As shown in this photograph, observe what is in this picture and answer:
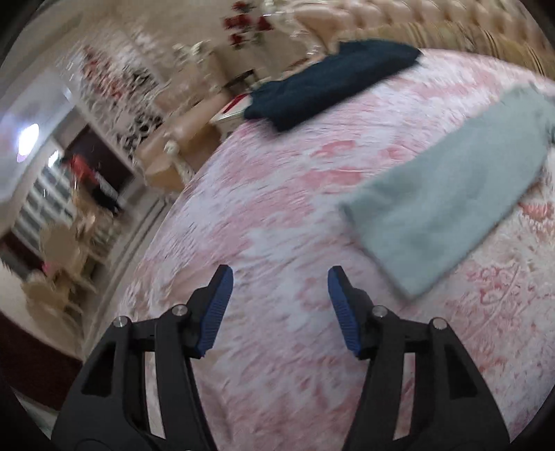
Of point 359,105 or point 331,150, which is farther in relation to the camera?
point 359,105

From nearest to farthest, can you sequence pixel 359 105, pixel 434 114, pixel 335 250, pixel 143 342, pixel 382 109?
1. pixel 143 342
2. pixel 335 250
3. pixel 434 114
4. pixel 382 109
5. pixel 359 105

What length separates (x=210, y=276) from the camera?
18.6 cm

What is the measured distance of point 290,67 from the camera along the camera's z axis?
1.025 meters

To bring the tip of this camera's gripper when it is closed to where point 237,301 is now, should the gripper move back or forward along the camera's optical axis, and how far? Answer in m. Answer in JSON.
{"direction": "forward", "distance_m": 0.028}

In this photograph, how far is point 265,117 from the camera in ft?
0.876

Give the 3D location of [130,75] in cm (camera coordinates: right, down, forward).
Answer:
(-156.0, -147.9, 143.0)

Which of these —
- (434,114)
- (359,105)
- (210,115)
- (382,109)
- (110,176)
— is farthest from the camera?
(110,176)

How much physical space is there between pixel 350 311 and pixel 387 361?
3.0cm

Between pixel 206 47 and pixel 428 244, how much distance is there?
1.584 meters

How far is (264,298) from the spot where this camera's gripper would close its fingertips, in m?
0.034

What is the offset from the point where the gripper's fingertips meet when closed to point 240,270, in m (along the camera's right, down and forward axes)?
(-0.033, 0.010, 0.045)

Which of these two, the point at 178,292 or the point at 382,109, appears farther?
the point at 382,109

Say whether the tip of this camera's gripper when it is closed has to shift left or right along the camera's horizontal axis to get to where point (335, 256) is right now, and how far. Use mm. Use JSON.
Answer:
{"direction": "right", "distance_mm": 39}

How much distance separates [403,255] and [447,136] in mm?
149

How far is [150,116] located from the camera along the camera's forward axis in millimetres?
1758

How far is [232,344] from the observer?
0.447ft

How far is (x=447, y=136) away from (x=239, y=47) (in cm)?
131.3

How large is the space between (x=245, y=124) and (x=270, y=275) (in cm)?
30.7

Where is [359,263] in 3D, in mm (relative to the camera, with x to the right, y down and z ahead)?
(54, 31, 135)

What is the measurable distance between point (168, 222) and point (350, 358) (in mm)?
281

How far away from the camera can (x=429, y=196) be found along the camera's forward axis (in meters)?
0.137

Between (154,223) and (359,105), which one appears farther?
(154,223)

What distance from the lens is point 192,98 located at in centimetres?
141.6

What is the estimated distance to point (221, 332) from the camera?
146mm

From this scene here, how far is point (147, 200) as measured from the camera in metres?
2.428

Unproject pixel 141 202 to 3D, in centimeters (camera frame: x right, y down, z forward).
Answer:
(-193.8, -21.2, 251.4)
